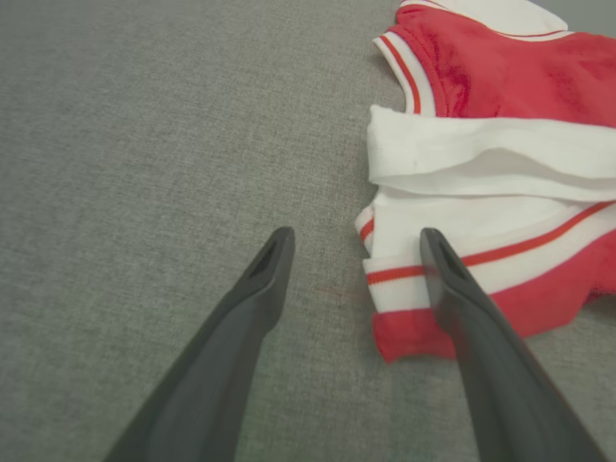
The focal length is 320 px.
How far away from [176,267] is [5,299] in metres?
0.05

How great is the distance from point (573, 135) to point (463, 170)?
0.05m

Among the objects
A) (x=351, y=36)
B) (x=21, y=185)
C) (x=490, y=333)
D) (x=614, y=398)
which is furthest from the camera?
(x=351, y=36)

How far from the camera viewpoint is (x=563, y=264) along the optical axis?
0.328ft

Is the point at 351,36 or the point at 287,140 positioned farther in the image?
the point at 351,36

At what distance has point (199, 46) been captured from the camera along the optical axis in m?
0.19

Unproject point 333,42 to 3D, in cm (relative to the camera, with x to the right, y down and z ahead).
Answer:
(1.7, -12.2, 19.5)

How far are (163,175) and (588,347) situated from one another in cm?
18.3

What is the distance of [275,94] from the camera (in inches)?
6.45

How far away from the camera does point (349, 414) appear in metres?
0.10

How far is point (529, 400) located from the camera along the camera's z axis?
5.2 centimetres

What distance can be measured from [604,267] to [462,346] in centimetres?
8.2

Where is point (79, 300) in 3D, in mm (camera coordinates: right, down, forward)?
(-75, 23, 112)

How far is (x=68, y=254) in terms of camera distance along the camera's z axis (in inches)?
4.65

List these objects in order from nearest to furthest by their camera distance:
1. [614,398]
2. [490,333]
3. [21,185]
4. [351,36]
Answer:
[490,333] → [614,398] → [21,185] → [351,36]

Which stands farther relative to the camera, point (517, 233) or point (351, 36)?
point (351, 36)

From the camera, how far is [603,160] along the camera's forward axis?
4.13 inches

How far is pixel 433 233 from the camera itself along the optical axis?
0.306ft

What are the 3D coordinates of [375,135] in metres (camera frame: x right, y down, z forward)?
(0.027, -0.038, 0.119)

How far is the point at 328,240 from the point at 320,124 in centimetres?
6.4

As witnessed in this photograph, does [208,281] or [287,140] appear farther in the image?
[287,140]

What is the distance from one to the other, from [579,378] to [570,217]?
0.06 meters

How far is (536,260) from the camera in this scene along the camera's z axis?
3.96 inches
